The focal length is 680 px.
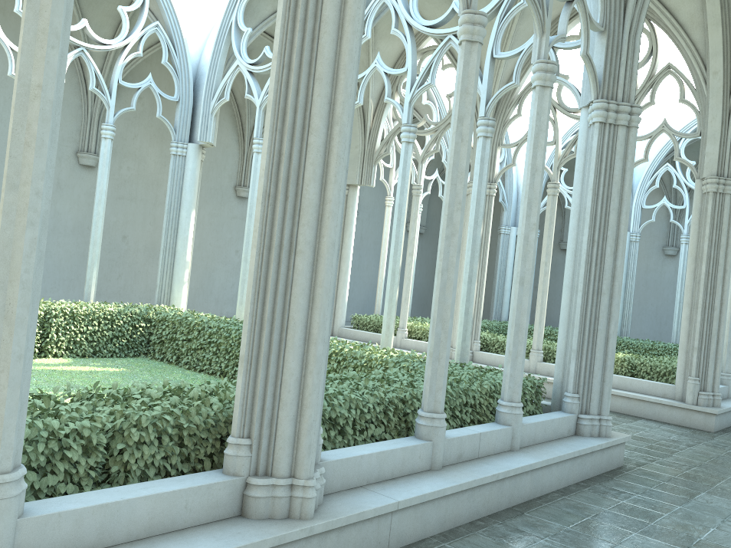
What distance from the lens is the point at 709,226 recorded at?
35.9 ft

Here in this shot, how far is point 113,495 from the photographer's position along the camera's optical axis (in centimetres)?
347

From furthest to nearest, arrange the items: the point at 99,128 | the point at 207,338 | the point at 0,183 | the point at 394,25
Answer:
the point at 99,128 → the point at 0,183 → the point at 207,338 → the point at 394,25

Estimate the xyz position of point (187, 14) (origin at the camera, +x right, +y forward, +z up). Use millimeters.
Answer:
(-3683, 14046, 5356)

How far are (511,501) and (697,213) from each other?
7521 mm

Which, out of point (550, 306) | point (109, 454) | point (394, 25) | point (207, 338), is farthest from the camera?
point (550, 306)

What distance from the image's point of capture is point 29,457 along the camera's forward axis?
11.5 ft

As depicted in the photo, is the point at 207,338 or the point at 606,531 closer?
the point at 606,531

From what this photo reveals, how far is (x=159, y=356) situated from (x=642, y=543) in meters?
8.41

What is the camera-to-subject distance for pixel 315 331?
4.07 metres

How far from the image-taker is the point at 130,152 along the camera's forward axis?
16923 millimetres

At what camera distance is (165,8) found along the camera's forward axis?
12.7 meters

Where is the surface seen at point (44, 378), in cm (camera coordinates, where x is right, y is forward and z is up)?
(-422, 896, -137)

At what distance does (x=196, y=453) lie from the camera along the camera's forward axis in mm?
4254

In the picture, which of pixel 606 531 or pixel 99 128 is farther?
pixel 99 128

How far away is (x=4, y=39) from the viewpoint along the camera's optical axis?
35.2 feet

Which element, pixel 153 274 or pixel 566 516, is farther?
pixel 153 274

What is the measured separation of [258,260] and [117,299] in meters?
14.1

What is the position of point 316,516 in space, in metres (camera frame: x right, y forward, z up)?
(-0.29, 4.11, -1.46)

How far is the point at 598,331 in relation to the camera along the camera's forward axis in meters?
7.52

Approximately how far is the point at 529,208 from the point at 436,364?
1.93 m

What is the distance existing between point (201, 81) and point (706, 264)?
32.0 ft

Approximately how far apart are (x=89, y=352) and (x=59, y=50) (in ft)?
28.9
